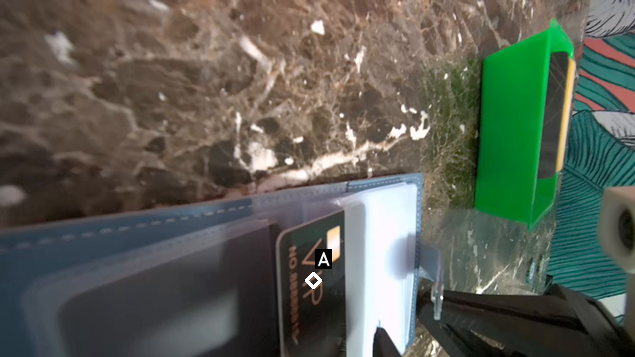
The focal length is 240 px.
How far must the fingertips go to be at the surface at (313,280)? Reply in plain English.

The surface at (313,280) lies roughly 1.1 inches from the fingertips.

